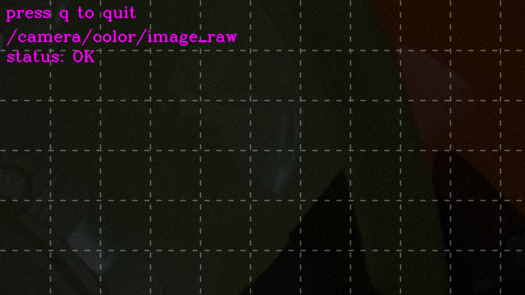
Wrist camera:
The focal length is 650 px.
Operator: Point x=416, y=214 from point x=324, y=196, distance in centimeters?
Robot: 2.3 centimeters
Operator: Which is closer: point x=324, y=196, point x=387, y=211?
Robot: point x=387, y=211
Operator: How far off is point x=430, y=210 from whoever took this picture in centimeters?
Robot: 6.5 centimeters
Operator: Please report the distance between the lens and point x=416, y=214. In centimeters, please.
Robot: 6.5 centimeters
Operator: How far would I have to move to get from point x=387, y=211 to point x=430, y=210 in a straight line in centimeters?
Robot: 0.4 centimeters
